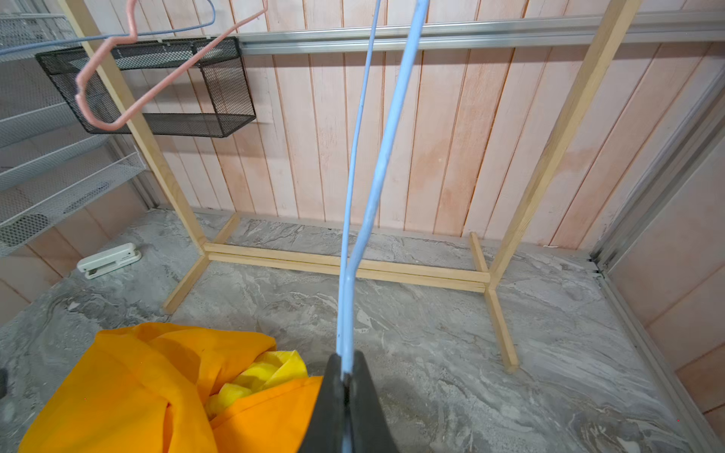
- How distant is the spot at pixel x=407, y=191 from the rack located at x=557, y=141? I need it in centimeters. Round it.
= 31
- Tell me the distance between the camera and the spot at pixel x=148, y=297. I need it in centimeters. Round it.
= 52
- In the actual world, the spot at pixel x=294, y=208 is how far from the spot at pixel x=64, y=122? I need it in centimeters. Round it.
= 48
